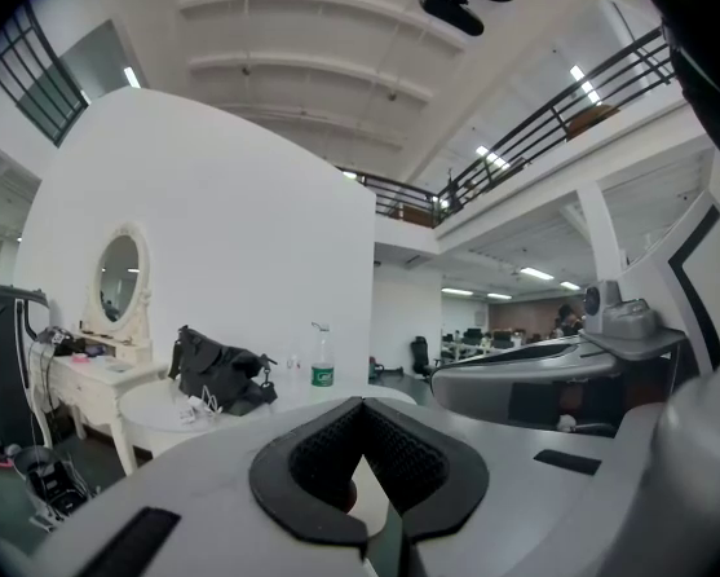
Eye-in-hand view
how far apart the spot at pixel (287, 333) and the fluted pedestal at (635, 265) No fluted pedestal visible
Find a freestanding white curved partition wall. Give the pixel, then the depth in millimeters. (224, 219), 1057 mm
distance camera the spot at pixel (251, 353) 553 mm
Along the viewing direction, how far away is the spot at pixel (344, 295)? 1194 mm
